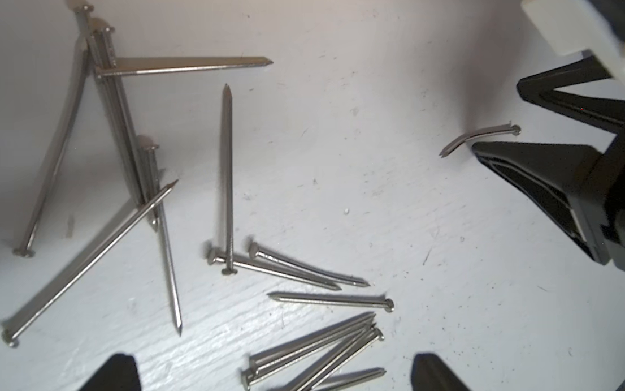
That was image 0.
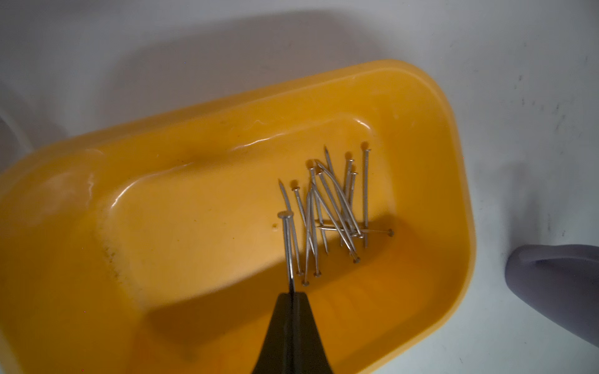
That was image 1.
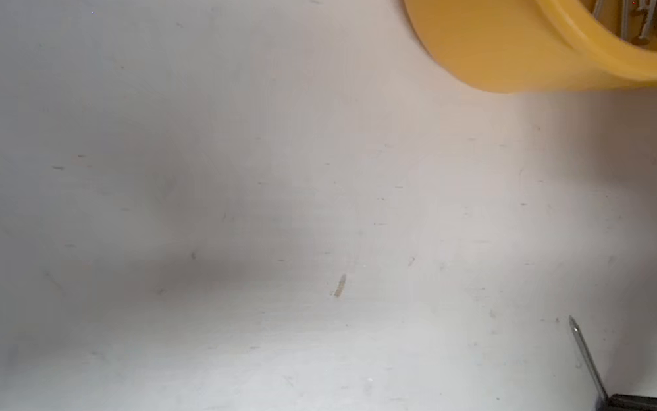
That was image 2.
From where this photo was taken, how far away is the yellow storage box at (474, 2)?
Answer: 0.130 metres
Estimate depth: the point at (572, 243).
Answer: 0.197 metres
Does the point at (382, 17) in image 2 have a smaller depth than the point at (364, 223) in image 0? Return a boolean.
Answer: True
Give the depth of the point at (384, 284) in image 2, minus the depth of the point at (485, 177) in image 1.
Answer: -0.065 metres
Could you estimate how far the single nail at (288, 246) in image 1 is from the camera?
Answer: 0.172 metres
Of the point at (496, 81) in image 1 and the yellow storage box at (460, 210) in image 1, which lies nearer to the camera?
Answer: The yellow storage box at (460, 210) in image 1
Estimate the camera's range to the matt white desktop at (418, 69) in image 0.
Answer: 0.217 metres
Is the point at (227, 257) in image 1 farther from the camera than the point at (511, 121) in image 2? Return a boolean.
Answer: False
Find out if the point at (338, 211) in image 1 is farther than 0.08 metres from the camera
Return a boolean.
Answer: True
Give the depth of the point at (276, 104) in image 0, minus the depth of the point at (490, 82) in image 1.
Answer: -0.048 metres
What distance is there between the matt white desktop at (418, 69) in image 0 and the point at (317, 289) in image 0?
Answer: 0.127 metres
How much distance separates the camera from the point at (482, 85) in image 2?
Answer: 0.165 metres
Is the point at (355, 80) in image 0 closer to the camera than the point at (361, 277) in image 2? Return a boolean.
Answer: False
